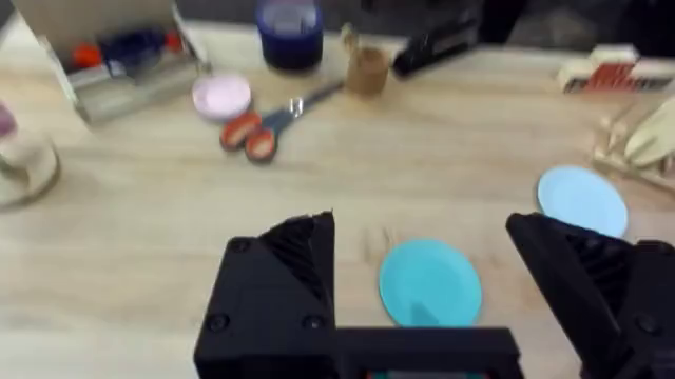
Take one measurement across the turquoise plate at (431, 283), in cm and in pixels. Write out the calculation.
Physical size ≈ 11.6 cm
Opposite edges: (378, 282), (480, 282)
Size in pixels = 480 - 378 = 102 px
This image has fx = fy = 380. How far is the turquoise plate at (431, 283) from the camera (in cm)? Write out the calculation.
Distance from the camera = focal length * physical size / size in pixels = 380 * 11.6 / 102 = 43.2 cm
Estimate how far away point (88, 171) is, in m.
0.476
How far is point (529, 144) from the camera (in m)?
0.555
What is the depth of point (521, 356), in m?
0.403
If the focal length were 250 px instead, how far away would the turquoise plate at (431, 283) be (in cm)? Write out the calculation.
Distance from the camera = focal length * physical size / size in pixels = 250 * 11.6 / 102 = 28.4 cm
